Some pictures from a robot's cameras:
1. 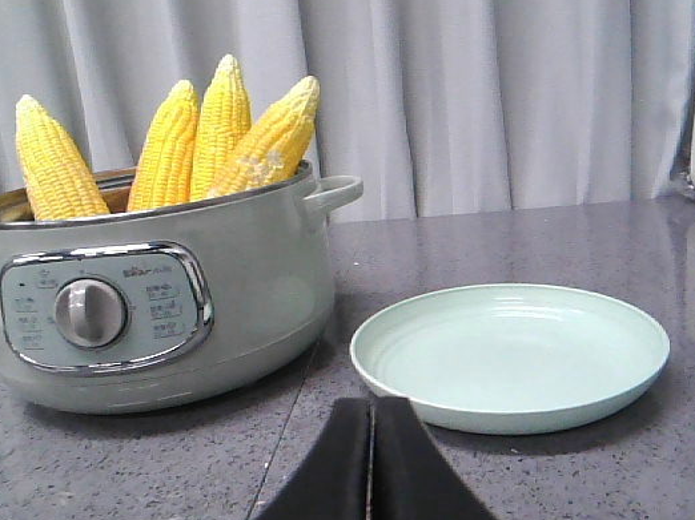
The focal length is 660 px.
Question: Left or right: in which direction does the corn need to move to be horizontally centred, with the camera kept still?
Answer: right

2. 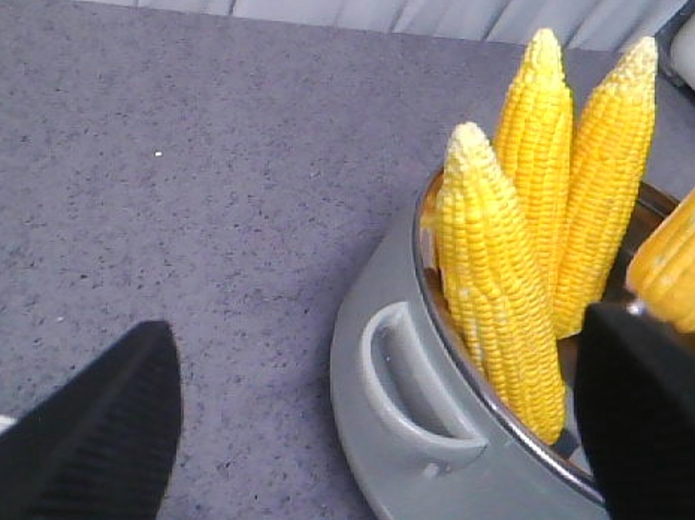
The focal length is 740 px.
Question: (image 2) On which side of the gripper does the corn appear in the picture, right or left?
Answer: right

